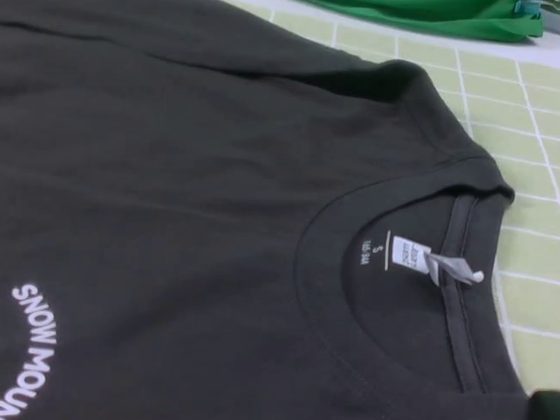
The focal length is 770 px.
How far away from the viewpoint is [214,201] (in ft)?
1.31

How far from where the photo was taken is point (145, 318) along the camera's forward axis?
0.33 m

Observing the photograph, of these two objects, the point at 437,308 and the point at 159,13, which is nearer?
the point at 437,308

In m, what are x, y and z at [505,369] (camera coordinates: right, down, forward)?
(0.099, 0.070, 0.331)

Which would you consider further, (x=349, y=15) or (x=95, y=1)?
(x=349, y=15)

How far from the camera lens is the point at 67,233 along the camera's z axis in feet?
1.19

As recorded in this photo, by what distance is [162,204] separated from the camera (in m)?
0.39

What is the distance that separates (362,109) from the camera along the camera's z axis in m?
0.50

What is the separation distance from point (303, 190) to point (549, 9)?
370 millimetres

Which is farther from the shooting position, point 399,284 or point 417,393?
point 399,284

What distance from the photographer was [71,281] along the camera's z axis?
0.34 meters

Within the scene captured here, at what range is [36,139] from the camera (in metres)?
0.42

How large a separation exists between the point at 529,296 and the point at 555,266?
0.112ft

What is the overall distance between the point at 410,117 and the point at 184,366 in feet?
0.86

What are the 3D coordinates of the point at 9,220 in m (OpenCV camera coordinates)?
(-0.119, 0.005, 0.364)

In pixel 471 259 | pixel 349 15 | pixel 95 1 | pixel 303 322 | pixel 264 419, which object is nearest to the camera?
pixel 264 419

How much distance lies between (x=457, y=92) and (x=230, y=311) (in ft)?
0.96

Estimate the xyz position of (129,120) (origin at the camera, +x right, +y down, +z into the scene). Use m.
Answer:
(-0.083, -0.050, 0.449)

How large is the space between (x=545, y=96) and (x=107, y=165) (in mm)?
339

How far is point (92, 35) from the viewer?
0.52m

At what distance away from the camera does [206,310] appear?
1.102 feet

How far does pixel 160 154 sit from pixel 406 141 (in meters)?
0.15

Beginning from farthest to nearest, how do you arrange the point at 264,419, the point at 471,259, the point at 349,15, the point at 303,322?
the point at 349,15 > the point at 471,259 > the point at 303,322 > the point at 264,419
